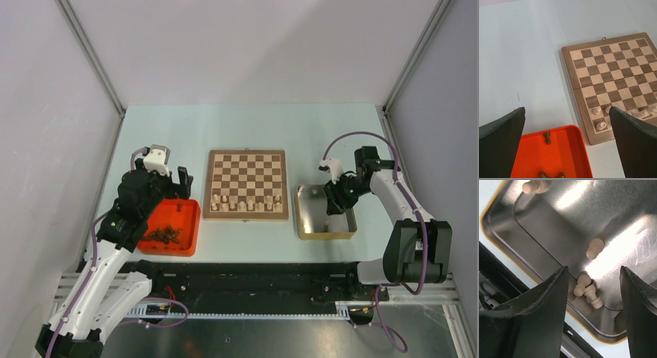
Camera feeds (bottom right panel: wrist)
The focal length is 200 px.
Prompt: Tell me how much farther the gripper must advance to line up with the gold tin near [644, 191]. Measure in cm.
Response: 7.6 centimeters.

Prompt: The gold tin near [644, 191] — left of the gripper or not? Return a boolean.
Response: False

